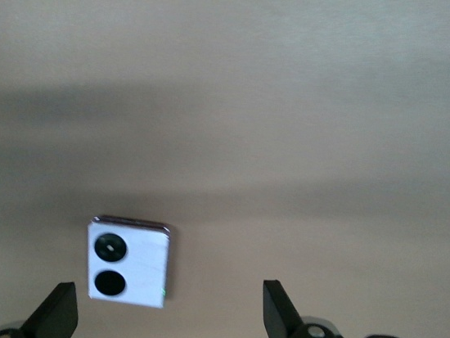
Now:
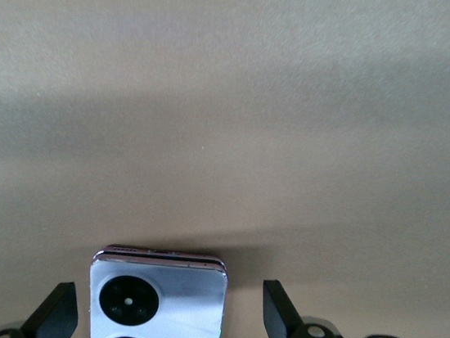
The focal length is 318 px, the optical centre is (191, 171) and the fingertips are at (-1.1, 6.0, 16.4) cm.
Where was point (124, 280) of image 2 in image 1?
[108, 234]
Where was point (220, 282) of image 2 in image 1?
[165, 239]
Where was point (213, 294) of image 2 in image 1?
[161, 245]
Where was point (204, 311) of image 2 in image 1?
[155, 256]
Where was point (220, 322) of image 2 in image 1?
[165, 264]
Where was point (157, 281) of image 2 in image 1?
[127, 236]
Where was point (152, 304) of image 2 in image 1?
[124, 250]
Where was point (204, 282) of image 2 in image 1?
[155, 238]
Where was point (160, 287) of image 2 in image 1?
[128, 240]
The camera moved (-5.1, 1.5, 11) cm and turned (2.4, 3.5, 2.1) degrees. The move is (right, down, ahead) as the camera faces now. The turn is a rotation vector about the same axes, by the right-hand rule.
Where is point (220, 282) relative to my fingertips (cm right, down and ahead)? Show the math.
Match in image 1: (165, 239)
Lens distortion: small
Corrected for the turn = (165, 239) rotated by (-2.4, -3.5, -2.1) degrees = (148, 255)
Shift in x = 148 - 220 = -72 px
Pixels from centre = 148 - 191 = -43 px
Depth = (focal length × move right - pixels from centre × move ahead) / shift = (318 × (-5.1) - (-43) × 11) / (-72) = (-1621.8 - (-473)) / (-72) = -1148.8 / (-72) = 16.0 cm
Right of the camera = (x - centre x) × depth / focal length = (220 - 191) × 16.0 / 318 = 1.5 cm
Down from the camera = (y - centre y) × depth / focal length = (282 - 171) × 16.0 / 318 = 5.6 cm
Offset = (right, down, depth) - fingertips = (1.5, 5.6, 16.0) - (-1.1, 6.0, 16.4) = (2.6, -0.4, -0.4) cm
Between the fingers? maybe
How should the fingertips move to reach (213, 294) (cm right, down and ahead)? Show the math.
Match in image 1: (161, 245)
Lens distortion: small
Corrected for the turn = (161, 245) rotated by (-2.4, -3.5, -2.1) degrees = (144, 261)
Shift in x = 144 - 213 = -69 px
Pixels from centre = 144 - 191 = -47 px
Depth = (focal length × move right - pixels from centre × move ahead) / shift = (318 × (-5.1) - (-47) × 11) / (-69) = (-1621.8 - (-517)) / (-69) = -1104.8 / (-69) = 16.0 cm
Right of the camera = (x - centre x) × depth / focal length = (213 - 191) × 16.0 / 318 = 1.1 cm
Down from the camera = (y - centre y) × depth / focal length = (294 - 171) × 16.0 / 318 = 6.2 cm
Offset = (right, down, depth) - fingertips = (1.1, 6.2, 16.0) - (-1.1, 6.0, 16.4) = (2.2, 0.2, -0.4) cm
Between the fingers? maybe
